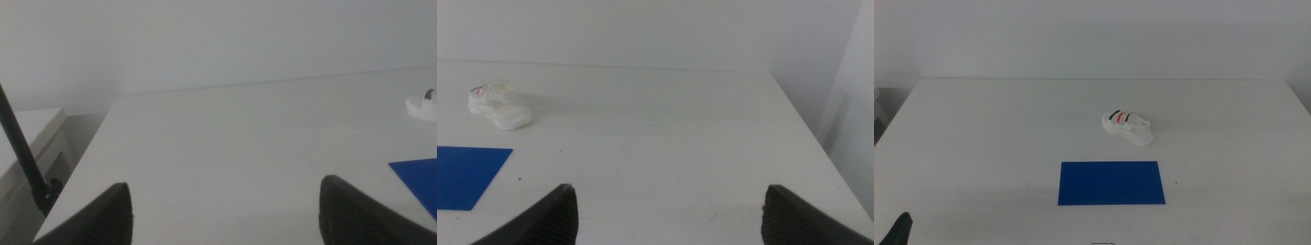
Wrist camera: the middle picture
How big is the sideways gap from the hand to the shoe at (500, 108), and which way? 22.7 cm left
how far is the shoe at (500, 108) in front of gripper along the direction its pointing 31.6 cm
